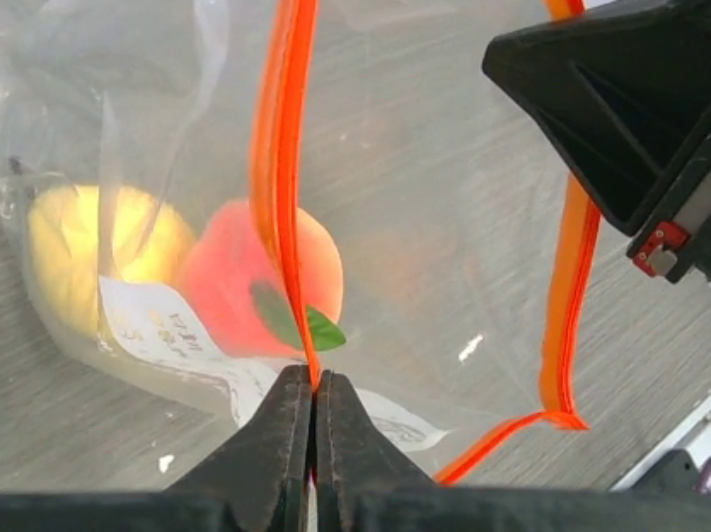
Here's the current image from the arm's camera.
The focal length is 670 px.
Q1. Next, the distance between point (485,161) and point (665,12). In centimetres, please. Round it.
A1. Roughly 38 centimeters in a straight line.

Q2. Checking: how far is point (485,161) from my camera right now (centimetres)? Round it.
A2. 55 centimeters.

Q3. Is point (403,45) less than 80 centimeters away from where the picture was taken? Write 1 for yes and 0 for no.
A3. 1

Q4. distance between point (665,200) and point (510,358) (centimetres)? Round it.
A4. Somewhere around 35 centimeters.

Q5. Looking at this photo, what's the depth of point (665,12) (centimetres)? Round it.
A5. About 17 centimeters.

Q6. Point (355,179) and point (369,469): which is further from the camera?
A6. It's point (355,179).

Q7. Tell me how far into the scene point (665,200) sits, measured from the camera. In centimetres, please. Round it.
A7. 17 centimeters or so.

